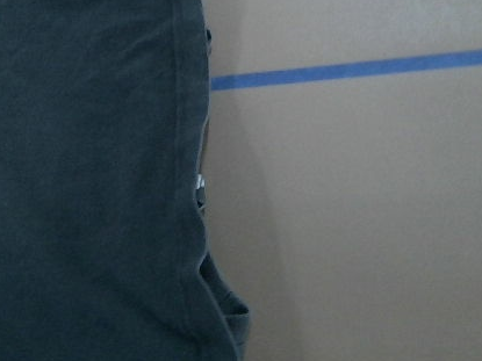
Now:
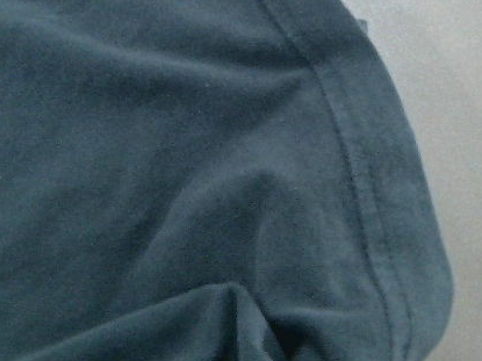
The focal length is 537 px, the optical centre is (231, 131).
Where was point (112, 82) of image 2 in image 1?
[75, 306]
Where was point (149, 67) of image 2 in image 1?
[100, 305]
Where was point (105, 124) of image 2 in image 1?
[64, 335]
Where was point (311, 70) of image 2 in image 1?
[194, 349]
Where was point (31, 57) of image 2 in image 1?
[33, 267]
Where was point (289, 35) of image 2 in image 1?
[188, 319]
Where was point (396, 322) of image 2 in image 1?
out of view
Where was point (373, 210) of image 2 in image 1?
out of view
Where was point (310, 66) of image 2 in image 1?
[194, 346]
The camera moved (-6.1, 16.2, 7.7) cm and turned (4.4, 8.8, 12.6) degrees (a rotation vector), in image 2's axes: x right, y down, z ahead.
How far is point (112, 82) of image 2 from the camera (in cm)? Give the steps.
In image 1: (75, 306)
Lens distortion: small
Corrected for the turn = (75, 306) rotated by (-4.4, -8.8, -12.6) degrees = (26, 406)
Disparity in y = 406 - 82 = 324 px
Pixels from centre = 406 - 131 = 275 px
Depth = (focal length * move down - pixels from centre * move ahead) / disparity = (537 * 16.2 - 275 * 7.7) / 324 = (8699.4 - 2117.5) / 324 = 6581.9 / 324 = 20.3 cm
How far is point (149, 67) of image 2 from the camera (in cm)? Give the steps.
In image 1: (100, 305)
Lens distortion: small
Corrected for the turn = (100, 305) rotated by (-4.4, -8.8, -12.6) degrees = (54, 397)
Disparity in y = 397 - 67 = 330 px
Pixels from centre = 397 - 131 = 266 px
Depth = (focal length * move down - pixels from centre * move ahead) / disparity = (537 * 16.2 - 266 * 7.7) / 330 = (8699.4 - 2048.2) / 330 = 6651.2 / 330 = 20.2 cm
